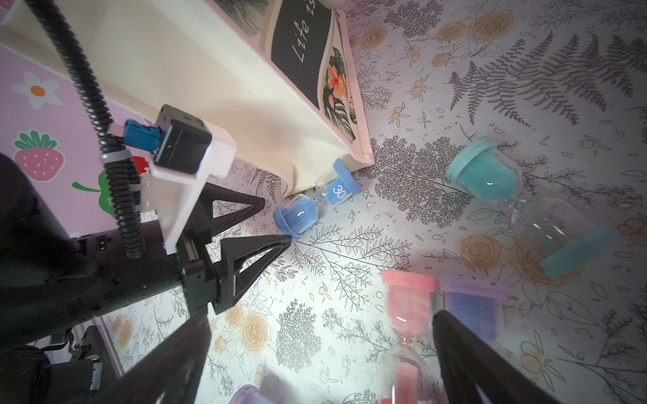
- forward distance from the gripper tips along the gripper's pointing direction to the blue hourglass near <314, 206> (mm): 170
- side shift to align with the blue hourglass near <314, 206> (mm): left 7
